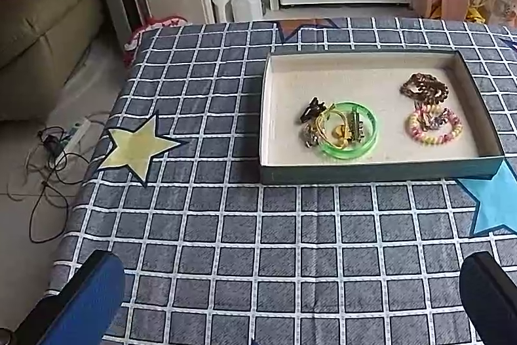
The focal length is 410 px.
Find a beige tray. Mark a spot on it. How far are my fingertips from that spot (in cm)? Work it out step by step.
Where the fingertips would meet: pixel (290, 243), depth ≈ 13.1 cm
Beige tray: pixel (369, 78), depth ≈ 57.4 cm
Ahead = object depth − fingertip depth = 57.4 − 13.1 = 44.3 cm
Right of the fingertips ≈ 11.3 cm
Down from the fingertips ≈ -12.0 cm
Straight-line distance = √(ahead² + right² + down²) = √(44.3² + 11.3² + (-12.0)²) = 47.3 cm
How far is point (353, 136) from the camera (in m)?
0.495
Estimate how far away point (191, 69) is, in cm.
61.7
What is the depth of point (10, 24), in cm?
95.8
